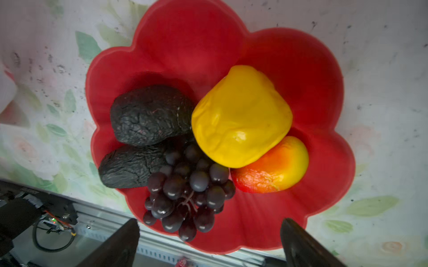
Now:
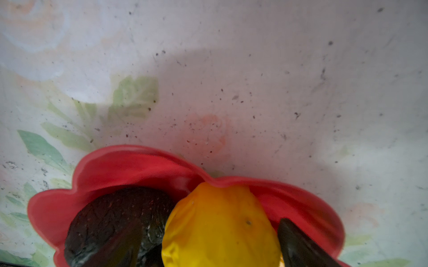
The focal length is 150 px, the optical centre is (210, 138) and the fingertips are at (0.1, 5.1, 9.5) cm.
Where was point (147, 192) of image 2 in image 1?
[177, 90]
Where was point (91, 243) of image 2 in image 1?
[135, 102]
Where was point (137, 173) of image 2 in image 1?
[174, 64]
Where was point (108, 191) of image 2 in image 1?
[146, 82]
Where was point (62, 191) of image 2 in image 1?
[123, 49]
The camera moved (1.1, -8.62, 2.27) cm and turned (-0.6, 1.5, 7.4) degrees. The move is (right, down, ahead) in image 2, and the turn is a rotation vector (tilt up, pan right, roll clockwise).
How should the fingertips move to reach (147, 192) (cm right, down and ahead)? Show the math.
In image 1: (177, 90)
Lens distortion: small
With the camera's turn undone = (177, 90) rotated by (0.6, -1.5, -7.4) degrees = (167, 93)
Shift in y = 93 - 192 = -99 px
Pixels from centre = 93 - 138 = -45 px
Depth = (focal length * move down - pixels from centre * move ahead) / shift = (150 * (-8.62) - (-45) * 2.27) / (-99) = (-1293 - (-102.15)) / (-99) = -1190.85 / (-99) = 12.0 cm
Right of the camera ~ -5.0 cm
Down from the camera ~ 4.0 cm
Offset = (right, down, depth) - fingertips = (-5.0, 4.0, 12.0) - (0.1, 5.1, 9.5) = (-5.1, -1.1, 2.5) cm
Between the fingers? no
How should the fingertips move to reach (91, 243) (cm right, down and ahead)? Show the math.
In image 1: (135, 102)
Lens distortion: small
With the camera's turn undone = (135, 102) rotated by (0.6, -1.5, -7.4) degrees = (126, 110)
Shift in y = 110 - 243 = -133 px
Pixels from centre = 110 - 138 = -28 px
Depth = (focal length * move down - pixels from centre * move ahead) / shift = (150 * (-8.62) - (-28) * 2.27) / (-133) = (-1293 - (-63.56)) / (-133) = -1229.44 / (-133) = 9.2 cm
Right of the camera ~ -7.3 cm
Down from the camera ~ 6.1 cm
Offset = (right, down, depth) - fingertips = (-7.3, 6.1, 9.2) - (0.1, 5.1, 9.5) = (-7.4, 1.0, -0.3) cm
Between the fingers? no
